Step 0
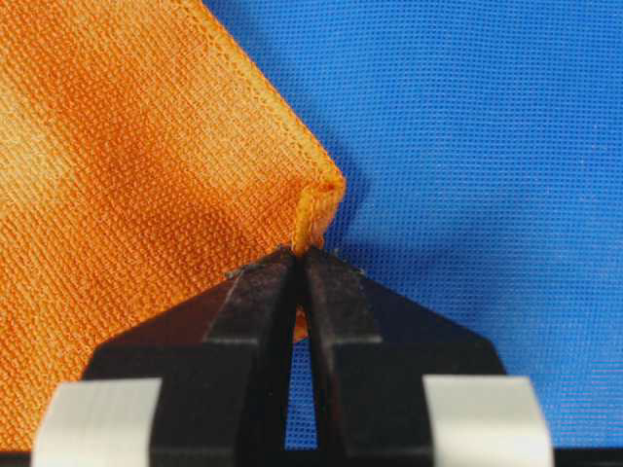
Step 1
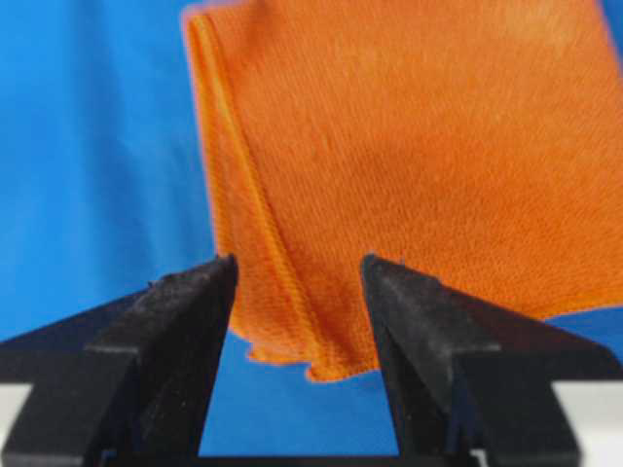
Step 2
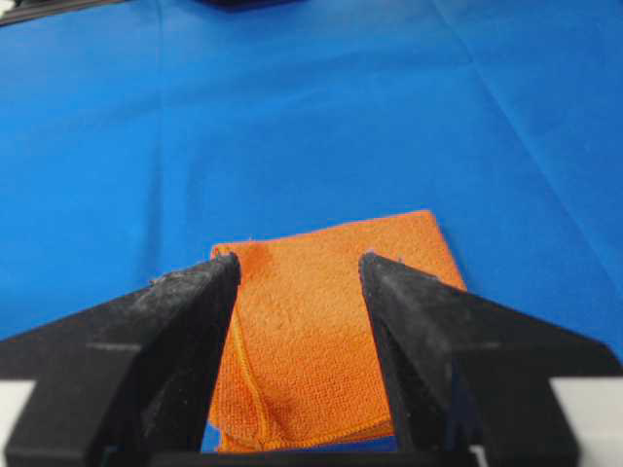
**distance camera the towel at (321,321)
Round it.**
14in

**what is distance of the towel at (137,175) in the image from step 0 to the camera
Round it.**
7in

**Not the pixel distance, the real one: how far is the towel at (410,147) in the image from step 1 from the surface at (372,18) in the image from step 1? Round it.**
2in

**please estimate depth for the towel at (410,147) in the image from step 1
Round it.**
9in

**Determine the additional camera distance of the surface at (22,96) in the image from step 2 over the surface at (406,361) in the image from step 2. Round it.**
19in

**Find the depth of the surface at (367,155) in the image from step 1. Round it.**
9in

